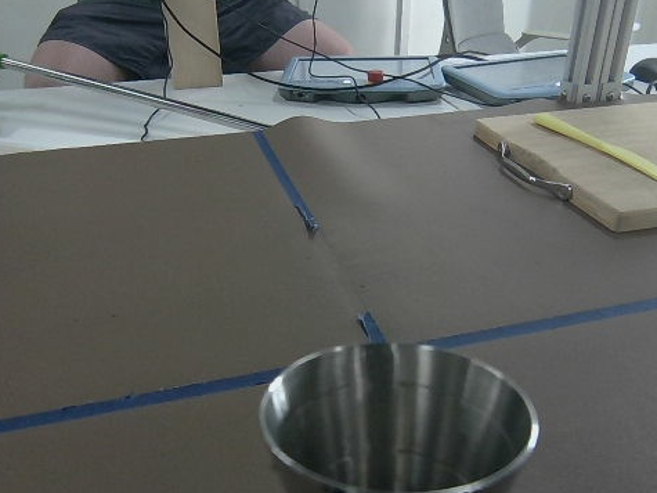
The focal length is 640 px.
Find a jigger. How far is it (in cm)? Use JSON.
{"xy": [399, 442], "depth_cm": 18.2}
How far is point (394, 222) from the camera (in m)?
0.492
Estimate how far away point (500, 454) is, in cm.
16.5
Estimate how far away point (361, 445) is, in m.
0.182
